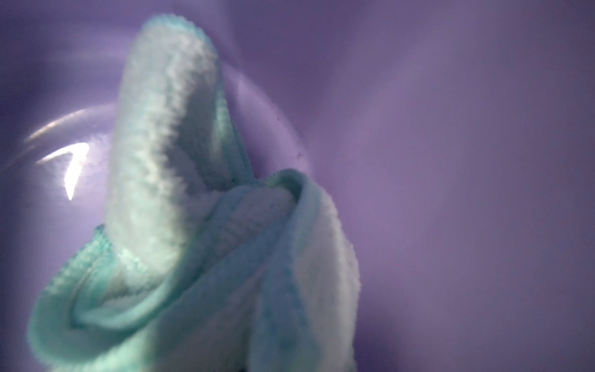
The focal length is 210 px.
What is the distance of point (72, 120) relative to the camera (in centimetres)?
7.5

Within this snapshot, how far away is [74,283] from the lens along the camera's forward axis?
7.1cm

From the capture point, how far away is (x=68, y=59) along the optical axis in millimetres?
64

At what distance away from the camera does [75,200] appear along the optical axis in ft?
0.276

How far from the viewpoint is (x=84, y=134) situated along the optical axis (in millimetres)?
79

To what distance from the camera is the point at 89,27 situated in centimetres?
6.2

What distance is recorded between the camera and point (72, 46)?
0.063 m

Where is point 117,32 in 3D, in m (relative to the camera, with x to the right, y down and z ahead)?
(-0.054, -0.044, 0.065)

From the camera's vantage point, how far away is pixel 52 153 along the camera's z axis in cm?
7.6

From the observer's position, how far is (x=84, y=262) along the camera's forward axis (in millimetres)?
74

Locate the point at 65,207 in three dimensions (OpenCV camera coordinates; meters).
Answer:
(-0.089, 0.009, 0.083)

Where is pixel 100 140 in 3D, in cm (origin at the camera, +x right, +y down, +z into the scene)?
(-7.4, -1.6, 8.2)
